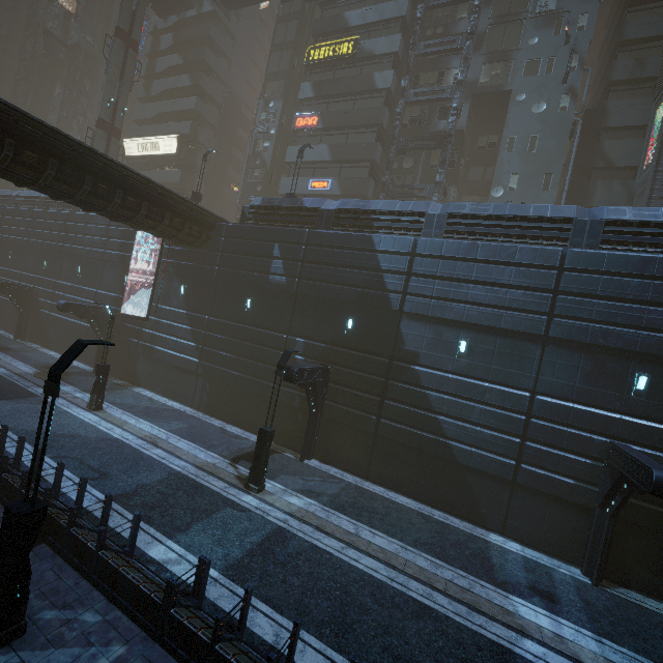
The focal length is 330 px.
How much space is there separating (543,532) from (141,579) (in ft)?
45.8

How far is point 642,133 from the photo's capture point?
24125mm

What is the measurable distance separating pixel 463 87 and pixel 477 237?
1844 cm

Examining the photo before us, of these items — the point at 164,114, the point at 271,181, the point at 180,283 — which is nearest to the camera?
the point at 180,283

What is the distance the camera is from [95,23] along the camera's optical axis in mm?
53188

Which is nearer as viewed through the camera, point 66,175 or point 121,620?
point 121,620

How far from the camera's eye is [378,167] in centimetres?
2853

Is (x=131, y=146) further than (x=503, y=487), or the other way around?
(x=131, y=146)

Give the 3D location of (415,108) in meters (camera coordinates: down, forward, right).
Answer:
(-19.83, 29.45, 7.50)

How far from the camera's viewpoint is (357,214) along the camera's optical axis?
57.8 ft

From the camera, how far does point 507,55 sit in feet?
87.0

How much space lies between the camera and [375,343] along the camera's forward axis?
16406 millimetres

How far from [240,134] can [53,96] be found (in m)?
40.8

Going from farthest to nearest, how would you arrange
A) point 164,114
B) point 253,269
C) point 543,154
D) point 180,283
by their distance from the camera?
point 164,114 → point 543,154 → point 180,283 → point 253,269

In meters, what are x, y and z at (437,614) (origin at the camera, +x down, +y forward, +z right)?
(7.55, 8.84, 2.83)

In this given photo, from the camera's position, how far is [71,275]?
2791 centimetres

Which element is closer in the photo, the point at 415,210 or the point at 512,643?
the point at 512,643

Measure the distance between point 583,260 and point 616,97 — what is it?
22.3 metres

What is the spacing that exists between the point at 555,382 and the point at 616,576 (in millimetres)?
7067

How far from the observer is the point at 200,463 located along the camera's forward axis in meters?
14.2

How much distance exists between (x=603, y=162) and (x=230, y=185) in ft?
138

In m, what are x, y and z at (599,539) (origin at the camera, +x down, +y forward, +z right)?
(7.38, 11.78, 9.52)

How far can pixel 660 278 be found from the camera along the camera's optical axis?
11992 mm
